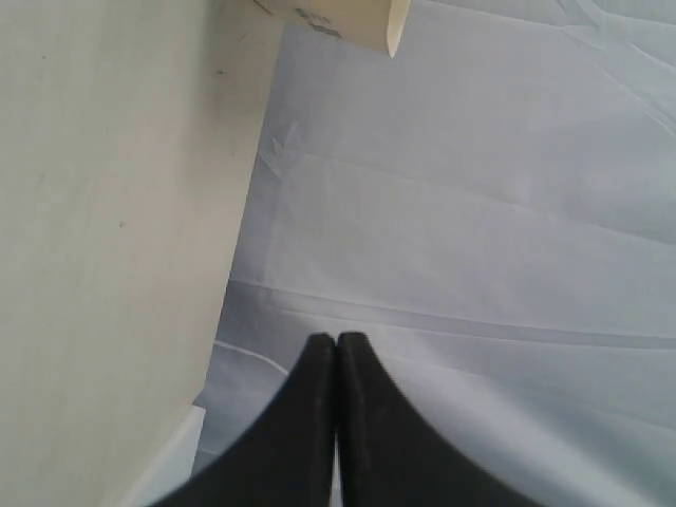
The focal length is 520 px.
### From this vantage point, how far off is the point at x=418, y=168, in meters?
Roughly 0.762 meters

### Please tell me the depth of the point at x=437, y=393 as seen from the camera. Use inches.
Roughly 31.8 inches

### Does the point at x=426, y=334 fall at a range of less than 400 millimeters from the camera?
Nope

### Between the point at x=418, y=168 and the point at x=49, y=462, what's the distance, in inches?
Roughly 22.3 inches

